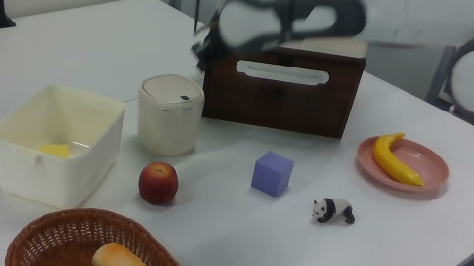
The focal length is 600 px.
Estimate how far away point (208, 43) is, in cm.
112.8
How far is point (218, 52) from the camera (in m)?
1.155
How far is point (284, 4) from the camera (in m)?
0.835
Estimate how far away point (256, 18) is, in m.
0.875
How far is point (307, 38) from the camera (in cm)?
82.4
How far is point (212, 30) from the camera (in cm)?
110.7
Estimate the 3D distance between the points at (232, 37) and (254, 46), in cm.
3.9
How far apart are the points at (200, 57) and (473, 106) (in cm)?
58.4
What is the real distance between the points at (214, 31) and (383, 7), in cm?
39.9
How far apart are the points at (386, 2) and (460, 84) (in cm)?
17.0
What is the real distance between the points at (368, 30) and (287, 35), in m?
0.116
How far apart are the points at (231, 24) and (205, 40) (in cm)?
22.2
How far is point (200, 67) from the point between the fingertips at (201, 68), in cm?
2.2
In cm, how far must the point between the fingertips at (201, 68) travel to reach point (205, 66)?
2.5
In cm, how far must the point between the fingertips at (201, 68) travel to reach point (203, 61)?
7.2
